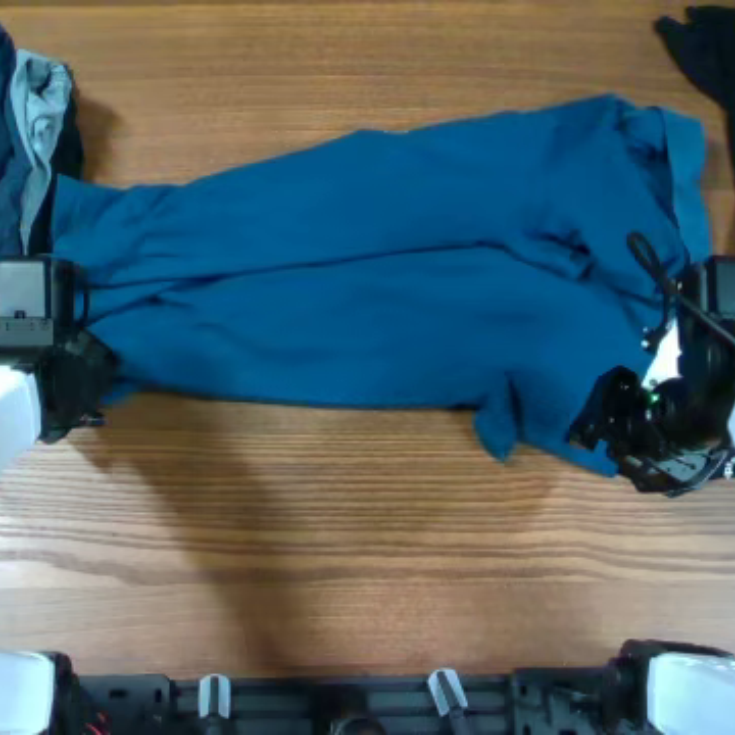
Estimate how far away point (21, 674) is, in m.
0.64
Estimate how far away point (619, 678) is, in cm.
70.7
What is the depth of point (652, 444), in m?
0.72
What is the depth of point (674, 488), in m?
0.76
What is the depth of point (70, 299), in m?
0.74
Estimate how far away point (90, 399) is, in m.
0.83
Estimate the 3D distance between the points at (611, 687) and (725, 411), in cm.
25.8
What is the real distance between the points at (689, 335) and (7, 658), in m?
0.53
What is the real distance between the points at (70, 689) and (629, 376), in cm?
50.2
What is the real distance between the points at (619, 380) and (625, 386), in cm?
0.7
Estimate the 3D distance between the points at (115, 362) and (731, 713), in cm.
54.9
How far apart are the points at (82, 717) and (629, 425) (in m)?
0.49
